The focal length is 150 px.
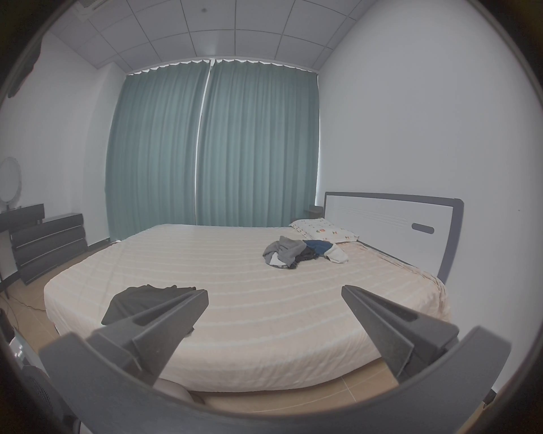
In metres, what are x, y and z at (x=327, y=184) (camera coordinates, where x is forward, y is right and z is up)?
(1.763, 0.718, 0.421)

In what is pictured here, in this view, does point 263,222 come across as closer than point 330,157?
No

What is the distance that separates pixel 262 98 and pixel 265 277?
2244mm

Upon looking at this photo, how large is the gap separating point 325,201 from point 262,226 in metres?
0.913

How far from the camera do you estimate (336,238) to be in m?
1.164

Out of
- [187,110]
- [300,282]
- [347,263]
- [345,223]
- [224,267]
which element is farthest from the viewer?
[187,110]

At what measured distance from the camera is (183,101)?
1539 millimetres

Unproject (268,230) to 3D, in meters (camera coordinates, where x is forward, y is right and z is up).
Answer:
(1.593, -0.024, -0.141)

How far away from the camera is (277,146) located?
6.202 feet

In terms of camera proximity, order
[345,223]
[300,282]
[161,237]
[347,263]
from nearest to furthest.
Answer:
[300,282], [347,263], [161,237], [345,223]

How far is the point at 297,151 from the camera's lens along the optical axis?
1.950 m

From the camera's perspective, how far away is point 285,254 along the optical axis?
752 millimetres

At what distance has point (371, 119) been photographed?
3.167 feet

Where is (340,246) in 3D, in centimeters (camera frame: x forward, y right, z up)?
(110.6, 56.5, -23.4)

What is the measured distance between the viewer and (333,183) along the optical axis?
5.302 feet

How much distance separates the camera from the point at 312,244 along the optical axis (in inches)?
36.40

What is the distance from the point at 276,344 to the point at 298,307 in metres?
0.173

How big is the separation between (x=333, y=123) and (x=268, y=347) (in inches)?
82.92

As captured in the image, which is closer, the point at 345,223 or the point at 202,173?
the point at 345,223

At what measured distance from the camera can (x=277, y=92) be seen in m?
1.741

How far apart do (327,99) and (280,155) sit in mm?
1048

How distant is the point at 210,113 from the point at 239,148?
664mm

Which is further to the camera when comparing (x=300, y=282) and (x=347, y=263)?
(x=347, y=263)
